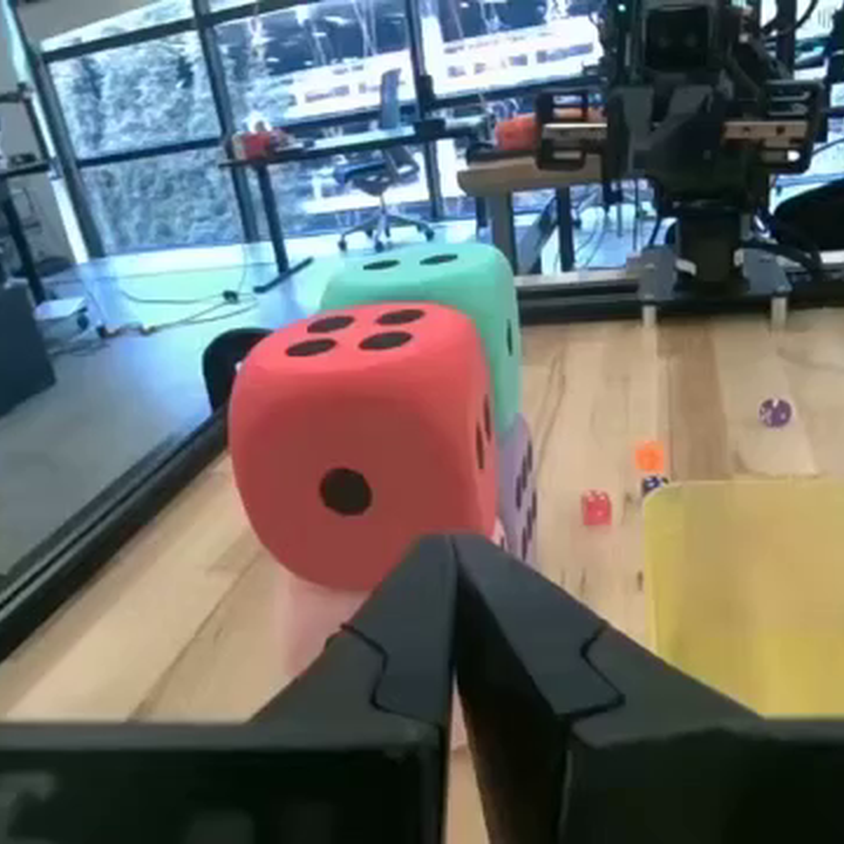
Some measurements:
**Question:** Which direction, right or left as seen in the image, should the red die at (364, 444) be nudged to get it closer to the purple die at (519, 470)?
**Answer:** right

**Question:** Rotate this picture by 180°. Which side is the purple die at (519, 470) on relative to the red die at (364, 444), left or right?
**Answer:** left

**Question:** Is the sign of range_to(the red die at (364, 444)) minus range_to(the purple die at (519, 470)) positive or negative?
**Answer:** negative

